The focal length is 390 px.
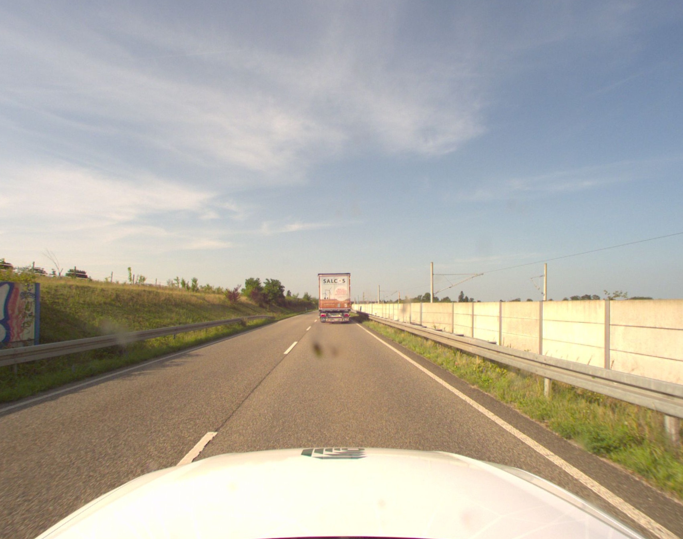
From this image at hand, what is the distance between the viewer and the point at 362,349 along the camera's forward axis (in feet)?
43.5

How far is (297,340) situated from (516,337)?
571 inches

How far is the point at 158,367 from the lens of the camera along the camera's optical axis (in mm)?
9828

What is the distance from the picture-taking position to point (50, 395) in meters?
6.57

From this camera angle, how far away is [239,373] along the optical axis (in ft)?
28.0

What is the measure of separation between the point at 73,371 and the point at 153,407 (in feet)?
11.4

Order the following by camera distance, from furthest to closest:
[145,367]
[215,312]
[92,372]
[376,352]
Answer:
[215,312] > [376,352] > [145,367] > [92,372]

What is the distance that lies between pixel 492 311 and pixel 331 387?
76.5 ft

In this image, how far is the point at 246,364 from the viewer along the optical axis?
10071 millimetres

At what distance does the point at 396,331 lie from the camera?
18616 millimetres

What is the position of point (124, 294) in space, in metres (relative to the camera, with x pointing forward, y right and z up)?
(24.06, -13.84, -1.60)

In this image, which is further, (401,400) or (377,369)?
(377,369)

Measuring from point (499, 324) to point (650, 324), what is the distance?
12.4 m

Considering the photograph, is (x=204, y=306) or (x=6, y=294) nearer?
(x=6, y=294)

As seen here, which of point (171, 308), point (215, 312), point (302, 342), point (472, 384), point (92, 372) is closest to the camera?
point (472, 384)

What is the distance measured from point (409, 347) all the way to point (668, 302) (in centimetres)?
894

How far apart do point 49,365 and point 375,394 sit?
25.0 feet

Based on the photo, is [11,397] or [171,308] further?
[171,308]

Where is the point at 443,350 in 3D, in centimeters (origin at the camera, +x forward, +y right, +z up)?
(1112, 291, -232)

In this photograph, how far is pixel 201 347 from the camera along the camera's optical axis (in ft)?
48.5

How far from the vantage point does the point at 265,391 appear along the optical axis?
6.71 metres

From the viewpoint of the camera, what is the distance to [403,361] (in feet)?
33.0

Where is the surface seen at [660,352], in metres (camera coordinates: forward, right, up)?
(13.73, 11.05, -2.90)
